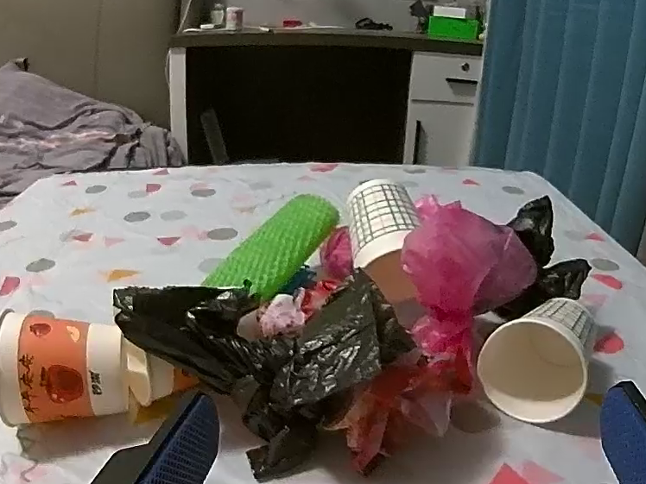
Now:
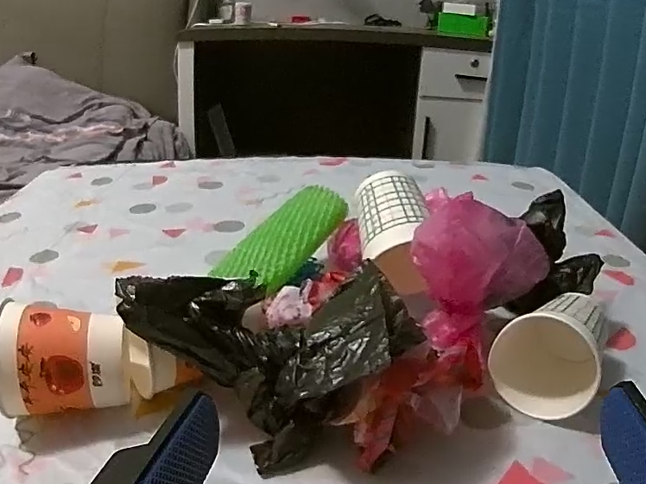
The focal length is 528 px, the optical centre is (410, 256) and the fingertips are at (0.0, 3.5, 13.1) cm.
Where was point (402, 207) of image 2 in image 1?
[392, 215]
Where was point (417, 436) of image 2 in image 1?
[409, 439]
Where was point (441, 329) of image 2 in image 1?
[431, 334]
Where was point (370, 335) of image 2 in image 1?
[361, 343]
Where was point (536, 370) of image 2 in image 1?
[524, 374]
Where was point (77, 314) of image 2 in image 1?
[76, 324]
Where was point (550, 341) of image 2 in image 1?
[539, 345]
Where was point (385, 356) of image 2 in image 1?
[376, 364]
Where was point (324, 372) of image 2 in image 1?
[317, 379]
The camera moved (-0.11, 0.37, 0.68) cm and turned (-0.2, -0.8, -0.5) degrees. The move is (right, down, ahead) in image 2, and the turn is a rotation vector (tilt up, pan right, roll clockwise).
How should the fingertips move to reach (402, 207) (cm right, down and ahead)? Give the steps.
Same point in image 1: (392, 215)
Lens distortion: small
With the camera's turn undone = (392, 215) rotated by (0.2, 0.8, 0.5) degrees = (400, 213)
Disparity in y = 213 - 207 = 6 px, too small to triangulate
Depth ≈ 36.8 cm
Right of the camera = (x - centre x) * depth / focal length = (402 - 410) * 36.8 / 528 = -0.6 cm
Down from the camera = (y - centre y) * depth / focal length = (207 - 256) * 36.8 / 528 = -3.4 cm
Offset = (right, down, depth) - fingertips = (-0.6, -3.4, 36.8) - (0.0, 3.5, 13.1) = (-0.6, -6.9, 23.7) cm
Between the fingers? no
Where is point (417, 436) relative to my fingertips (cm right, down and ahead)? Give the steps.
Same point in image 1: (409, 439)
Lens distortion: small
With the camera's turn undone = (409, 439) rotated by (0.2, 0.8, 0.5) degrees = (415, 437)
Disparity in x = 415 - 417 = -2 px, too small to triangulate
Depth ≈ 28.3 cm
Right of the camera ≈ 0.4 cm
Down from the camera ≈ 10.1 cm
Offset = (right, down, depth) - fingertips = (0.4, 10.1, 28.3) - (0.0, 3.5, 13.1) = (0.4, 6.6, 15.2) cm
Between the fingers? no
